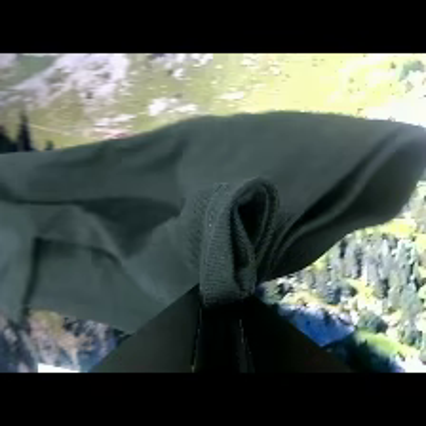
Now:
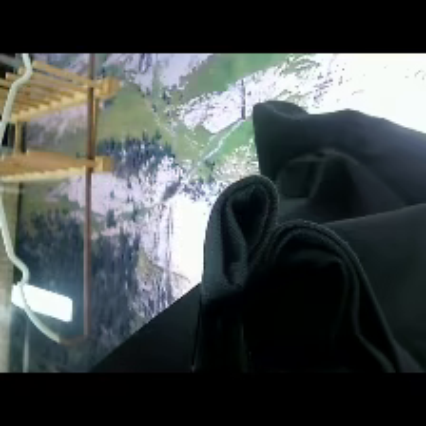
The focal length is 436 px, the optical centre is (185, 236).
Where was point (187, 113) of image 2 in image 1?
out of view
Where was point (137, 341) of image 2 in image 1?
on the gripper
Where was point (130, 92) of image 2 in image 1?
out of view
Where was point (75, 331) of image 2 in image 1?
out of view
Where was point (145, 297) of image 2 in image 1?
out of view
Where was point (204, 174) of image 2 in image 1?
out of view
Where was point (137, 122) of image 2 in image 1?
out of view
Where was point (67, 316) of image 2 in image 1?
out of view
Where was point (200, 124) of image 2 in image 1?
out of view
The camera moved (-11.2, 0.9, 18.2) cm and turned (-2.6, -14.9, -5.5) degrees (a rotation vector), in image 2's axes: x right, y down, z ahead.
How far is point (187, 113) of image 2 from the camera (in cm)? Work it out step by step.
Match in image 1: out of view, so can't triangulate
Depth ≈ 45.3 cm
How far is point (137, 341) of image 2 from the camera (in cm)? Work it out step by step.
Match in image 1: it moves with the camera, so can't triangulate
Depth ≈ 11.8 cm
